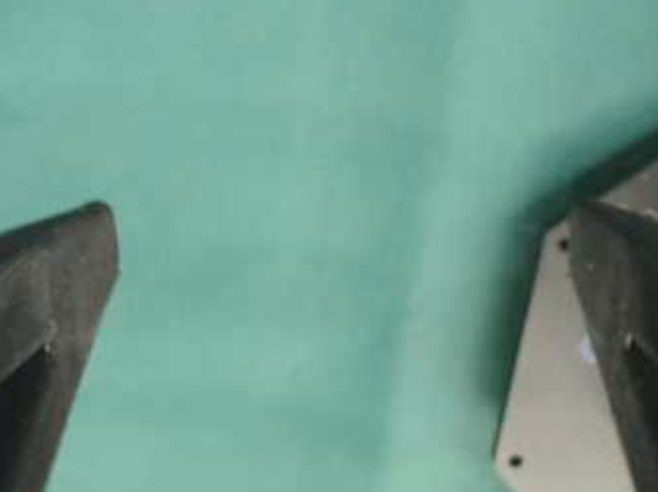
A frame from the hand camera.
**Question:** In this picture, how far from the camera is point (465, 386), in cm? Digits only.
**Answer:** 43.7

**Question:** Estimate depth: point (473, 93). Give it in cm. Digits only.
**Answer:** 39.6

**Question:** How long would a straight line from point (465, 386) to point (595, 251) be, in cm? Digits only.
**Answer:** 28.6

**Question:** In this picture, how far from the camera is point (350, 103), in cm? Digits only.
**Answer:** 39.7

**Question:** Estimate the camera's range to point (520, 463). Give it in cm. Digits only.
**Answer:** 44.0

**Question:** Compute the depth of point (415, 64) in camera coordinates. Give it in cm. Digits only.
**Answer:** 39.2

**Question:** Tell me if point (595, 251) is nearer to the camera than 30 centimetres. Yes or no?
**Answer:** Yes

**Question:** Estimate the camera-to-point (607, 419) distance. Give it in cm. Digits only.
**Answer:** 42.5

